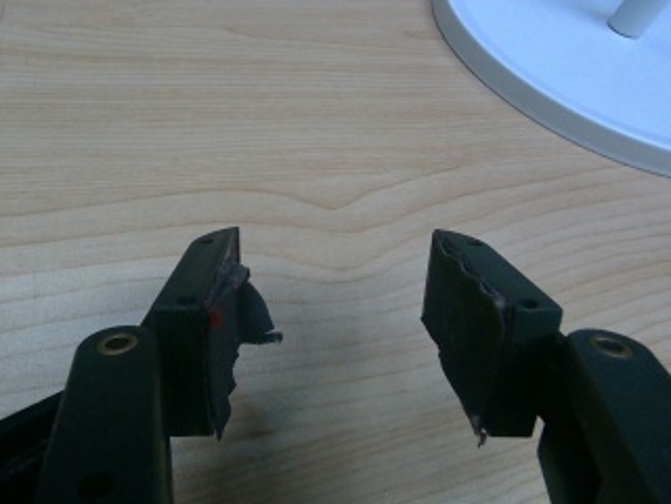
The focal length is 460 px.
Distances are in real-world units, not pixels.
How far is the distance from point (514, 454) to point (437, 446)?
2.2 centimetres

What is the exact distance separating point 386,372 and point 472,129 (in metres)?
0.121

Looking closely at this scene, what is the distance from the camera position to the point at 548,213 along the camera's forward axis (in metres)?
0.183

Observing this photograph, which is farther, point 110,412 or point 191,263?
point 191,263

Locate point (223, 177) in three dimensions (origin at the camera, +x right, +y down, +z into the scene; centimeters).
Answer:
(-4.0, -2.6, 15.6)

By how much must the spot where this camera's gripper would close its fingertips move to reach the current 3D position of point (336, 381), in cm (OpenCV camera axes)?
(0.0, 2.9, 1.3)

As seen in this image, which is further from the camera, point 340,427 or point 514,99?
point 514,99

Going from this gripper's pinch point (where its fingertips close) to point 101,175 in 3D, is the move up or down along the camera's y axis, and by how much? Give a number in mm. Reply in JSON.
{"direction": "up", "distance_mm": 32}

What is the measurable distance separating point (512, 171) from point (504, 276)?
121 mm

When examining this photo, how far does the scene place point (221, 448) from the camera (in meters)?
0.109

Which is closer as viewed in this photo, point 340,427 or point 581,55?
point 340,427

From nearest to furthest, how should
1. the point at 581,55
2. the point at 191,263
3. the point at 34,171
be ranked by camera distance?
the point at 191,263
the point at 34,171
the point at 581,55

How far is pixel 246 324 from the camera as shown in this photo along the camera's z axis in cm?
9.5

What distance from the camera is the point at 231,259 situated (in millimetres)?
93

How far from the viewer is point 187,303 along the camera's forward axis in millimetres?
73

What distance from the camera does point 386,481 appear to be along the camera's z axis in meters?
0.115

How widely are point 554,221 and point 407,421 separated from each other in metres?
0.103

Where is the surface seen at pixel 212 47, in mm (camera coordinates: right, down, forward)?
(-54, -90, 195)

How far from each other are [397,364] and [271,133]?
0.098 metres

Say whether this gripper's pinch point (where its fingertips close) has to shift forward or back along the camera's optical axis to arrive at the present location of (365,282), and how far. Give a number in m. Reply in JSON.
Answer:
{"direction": "forward", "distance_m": 0.033}

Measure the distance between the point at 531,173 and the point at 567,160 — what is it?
0.022 meters

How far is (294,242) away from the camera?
0.148 m

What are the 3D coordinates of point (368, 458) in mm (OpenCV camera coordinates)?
(8, 53, 117)

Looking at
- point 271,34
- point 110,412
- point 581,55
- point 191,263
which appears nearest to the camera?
point 110,412

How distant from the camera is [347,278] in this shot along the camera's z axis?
0.477 ft

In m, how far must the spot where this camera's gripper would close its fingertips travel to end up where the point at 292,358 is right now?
0.029

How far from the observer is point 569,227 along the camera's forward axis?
18.1 cm
